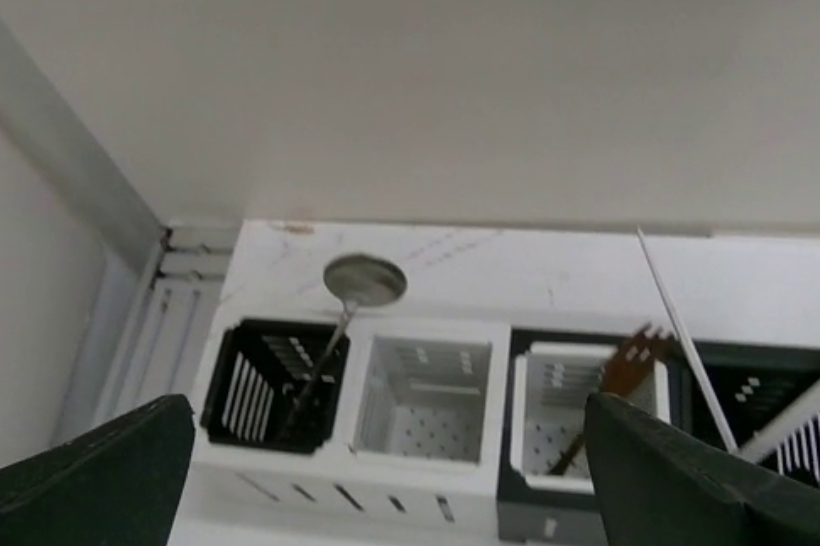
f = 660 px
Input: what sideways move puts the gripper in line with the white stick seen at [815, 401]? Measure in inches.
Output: Something like 8.9 in right.
